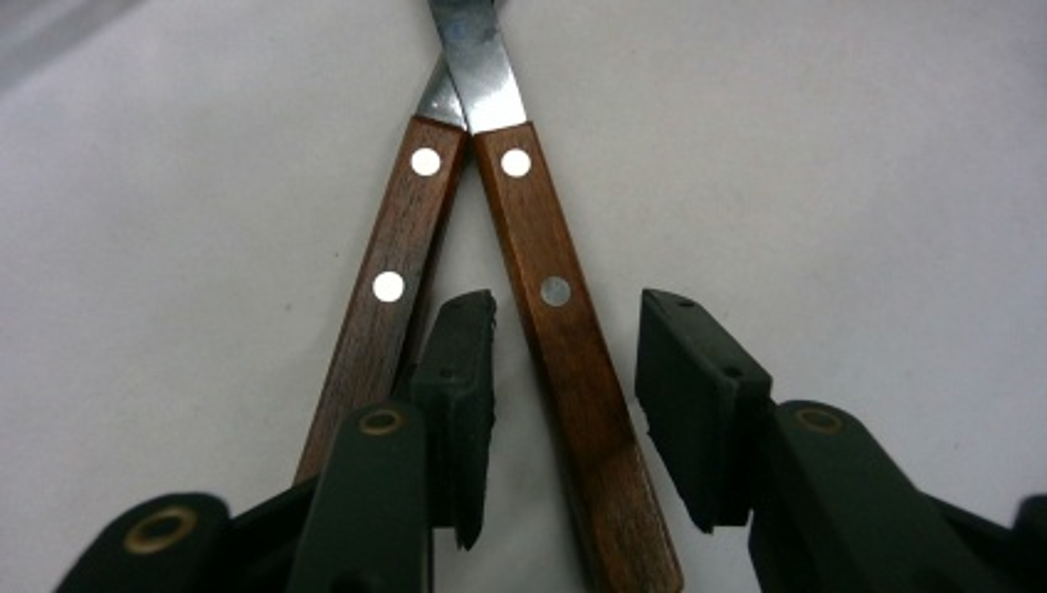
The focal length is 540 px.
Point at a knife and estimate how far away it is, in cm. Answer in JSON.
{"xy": [623, 532], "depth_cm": 9.8}
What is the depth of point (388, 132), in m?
0.120
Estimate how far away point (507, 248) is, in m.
0.108
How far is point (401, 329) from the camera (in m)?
0.102
